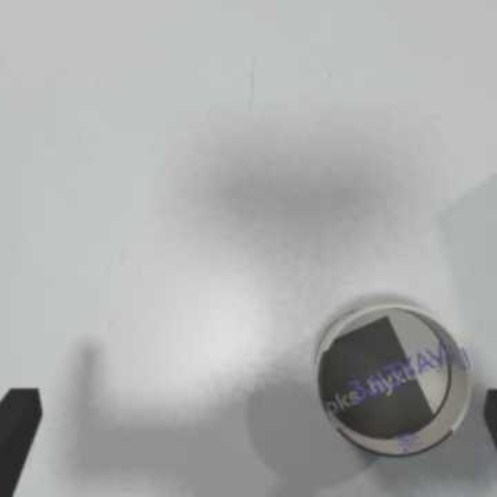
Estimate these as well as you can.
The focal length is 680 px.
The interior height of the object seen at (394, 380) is 20 millimetres.
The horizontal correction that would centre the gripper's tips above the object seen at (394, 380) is 37 millimetres.
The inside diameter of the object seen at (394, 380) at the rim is 40 millimetres.
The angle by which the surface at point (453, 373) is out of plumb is 3°.
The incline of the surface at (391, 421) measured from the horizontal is 0°.
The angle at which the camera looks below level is 86°.
